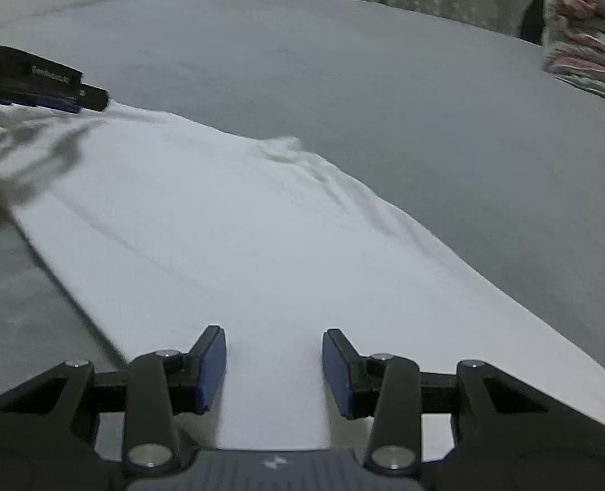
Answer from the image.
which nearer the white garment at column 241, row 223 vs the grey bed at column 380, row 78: The white garment
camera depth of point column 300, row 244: 226 millimetres
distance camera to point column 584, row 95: 683 millimetres
